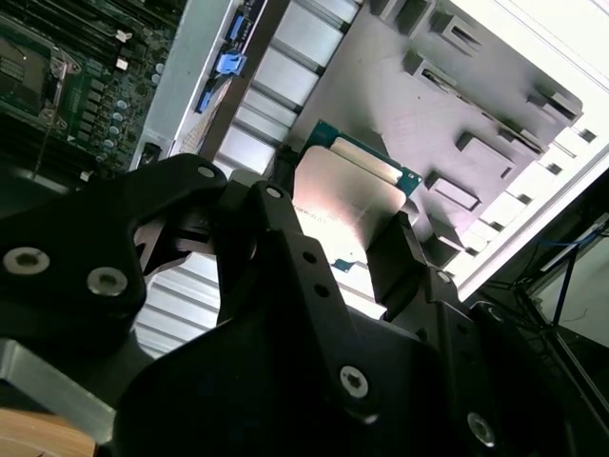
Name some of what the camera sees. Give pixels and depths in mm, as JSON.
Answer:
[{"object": "cpu", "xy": [354, 186], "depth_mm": 152}]

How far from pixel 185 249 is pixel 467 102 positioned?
0.308 meters

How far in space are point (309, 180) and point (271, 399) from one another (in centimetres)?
9.9

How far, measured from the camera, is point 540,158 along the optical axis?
13.27 inches

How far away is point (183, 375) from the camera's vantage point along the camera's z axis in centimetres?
6.2

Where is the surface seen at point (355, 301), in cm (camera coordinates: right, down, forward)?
(6.5, 9.4, 47.0)

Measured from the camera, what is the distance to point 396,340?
0.290 ft

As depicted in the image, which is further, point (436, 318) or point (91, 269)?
point (436, 318)

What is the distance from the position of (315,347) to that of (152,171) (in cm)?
6.5

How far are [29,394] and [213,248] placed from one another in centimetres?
5.8

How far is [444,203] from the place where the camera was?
0.389 m

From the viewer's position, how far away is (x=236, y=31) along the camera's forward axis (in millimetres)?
184

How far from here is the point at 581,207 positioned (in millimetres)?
1260

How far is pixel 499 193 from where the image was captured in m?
0.379

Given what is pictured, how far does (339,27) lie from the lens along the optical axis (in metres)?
0.304

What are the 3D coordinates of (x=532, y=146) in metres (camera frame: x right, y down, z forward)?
(0.204, -0.071, 0.333)

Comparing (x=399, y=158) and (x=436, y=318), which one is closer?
(x=436, y=318)

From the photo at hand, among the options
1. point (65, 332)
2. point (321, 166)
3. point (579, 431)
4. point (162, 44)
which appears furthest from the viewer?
point (162, 44)
